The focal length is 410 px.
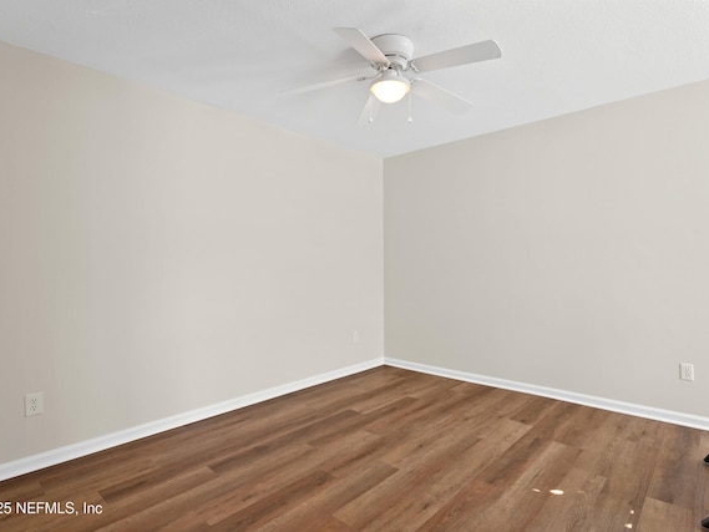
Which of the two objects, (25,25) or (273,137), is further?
(273,137)

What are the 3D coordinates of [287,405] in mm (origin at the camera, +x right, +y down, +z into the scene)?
(-546, 1136, 3360)

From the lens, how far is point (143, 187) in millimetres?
2824

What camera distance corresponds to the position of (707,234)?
271 cm

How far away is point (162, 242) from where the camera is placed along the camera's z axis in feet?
9.55

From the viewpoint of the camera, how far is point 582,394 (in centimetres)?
325

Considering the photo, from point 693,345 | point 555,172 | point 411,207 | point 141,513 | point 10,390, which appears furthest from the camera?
point 411,207

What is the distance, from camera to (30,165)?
2.37 m

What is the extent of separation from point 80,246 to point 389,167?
121 inches

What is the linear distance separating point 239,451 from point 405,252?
8.61 ft

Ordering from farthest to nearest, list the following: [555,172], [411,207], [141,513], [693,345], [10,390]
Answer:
[411,207] > [555,172] > [693,345] > [10,390] > [141,513]

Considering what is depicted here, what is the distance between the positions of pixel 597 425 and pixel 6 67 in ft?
14.0

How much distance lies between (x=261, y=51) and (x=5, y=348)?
2.16 m

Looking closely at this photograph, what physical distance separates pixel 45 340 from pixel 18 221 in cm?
69

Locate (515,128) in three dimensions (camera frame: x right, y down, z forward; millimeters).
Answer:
(1432, -1220, 3614)

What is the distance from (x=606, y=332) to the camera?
314 cm

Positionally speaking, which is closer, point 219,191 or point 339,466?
point 339,466

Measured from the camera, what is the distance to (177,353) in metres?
2.98

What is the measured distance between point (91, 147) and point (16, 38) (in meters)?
0.62

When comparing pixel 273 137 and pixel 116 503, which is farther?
pixel 273 137

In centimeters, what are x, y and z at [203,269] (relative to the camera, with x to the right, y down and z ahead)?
(-114, 3, 313)

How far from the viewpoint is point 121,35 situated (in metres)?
2.20

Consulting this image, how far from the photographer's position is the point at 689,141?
2768 millimetres
